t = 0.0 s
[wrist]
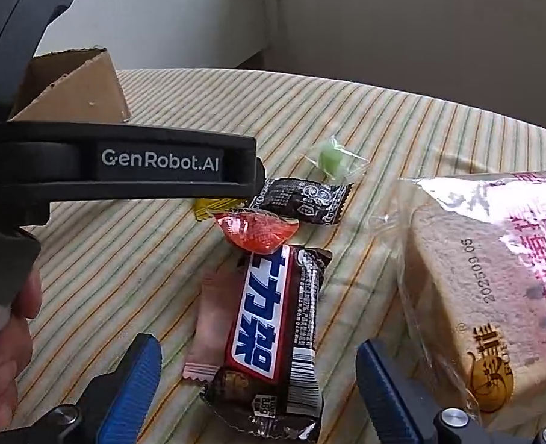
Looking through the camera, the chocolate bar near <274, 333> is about 11.7 centimeters away.
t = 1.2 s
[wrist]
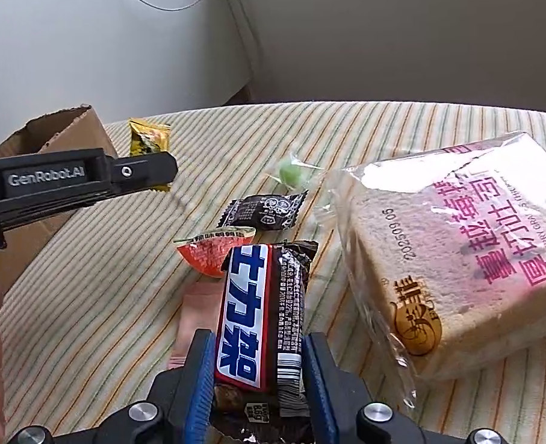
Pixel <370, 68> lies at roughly 65.5 centimeters from the camera.
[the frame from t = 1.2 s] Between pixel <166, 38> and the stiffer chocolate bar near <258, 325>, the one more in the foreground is the stiffer chocolate bar near <258, 325>.
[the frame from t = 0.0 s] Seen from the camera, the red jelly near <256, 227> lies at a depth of 14.6 centimeters.
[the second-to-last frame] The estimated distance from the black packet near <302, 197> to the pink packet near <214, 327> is 7.5 centimeters.
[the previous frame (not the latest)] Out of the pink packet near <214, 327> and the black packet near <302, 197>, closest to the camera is the pink packet.
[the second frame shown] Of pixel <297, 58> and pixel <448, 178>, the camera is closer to pixel <448, 178>.
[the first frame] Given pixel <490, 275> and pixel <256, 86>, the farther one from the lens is pixel <256, 86>.
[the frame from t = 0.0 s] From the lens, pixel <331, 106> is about 24.7 centimeters away.
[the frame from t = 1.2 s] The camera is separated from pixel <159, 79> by 56.2 centimeters.
